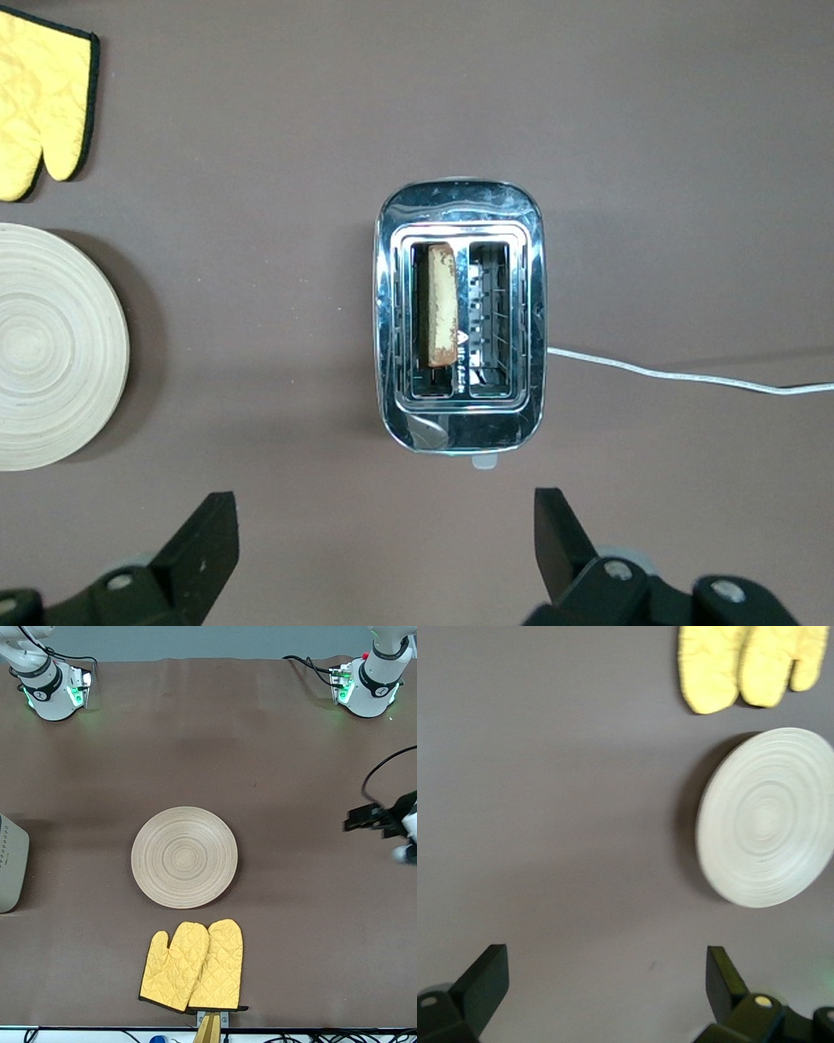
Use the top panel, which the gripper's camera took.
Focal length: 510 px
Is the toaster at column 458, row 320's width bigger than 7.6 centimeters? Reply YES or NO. YES
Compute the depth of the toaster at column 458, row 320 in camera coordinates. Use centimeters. Approximately 43.2 centimeters.
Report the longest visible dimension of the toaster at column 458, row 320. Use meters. About 0.244 meters, I think.
